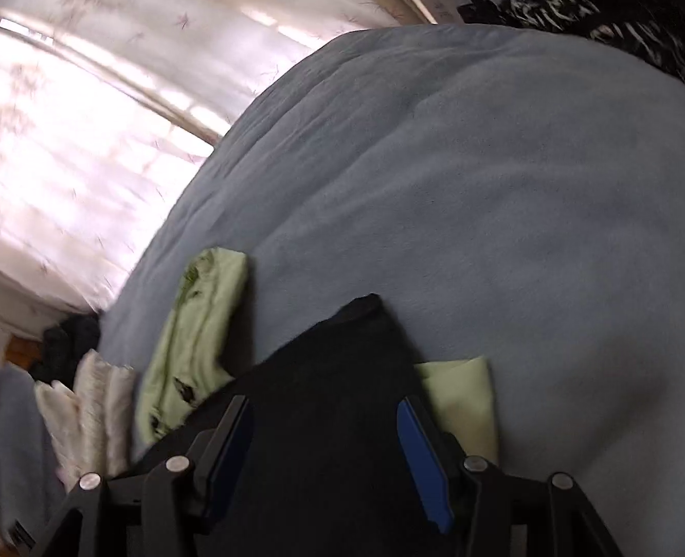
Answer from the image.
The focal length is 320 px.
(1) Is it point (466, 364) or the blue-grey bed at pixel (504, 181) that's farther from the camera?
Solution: The blue-grey bed at pixel (504, 181)
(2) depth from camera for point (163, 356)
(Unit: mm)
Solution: Roughly 387 millimeters
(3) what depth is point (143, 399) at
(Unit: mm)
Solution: Roughly 362 millimeters
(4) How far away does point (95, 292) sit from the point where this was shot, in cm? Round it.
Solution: Roughly 110 centimeters
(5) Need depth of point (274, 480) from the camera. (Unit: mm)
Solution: Roughly 181 millimeters
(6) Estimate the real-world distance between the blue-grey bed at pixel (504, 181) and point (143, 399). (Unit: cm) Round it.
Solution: Roughly 49 centimeters
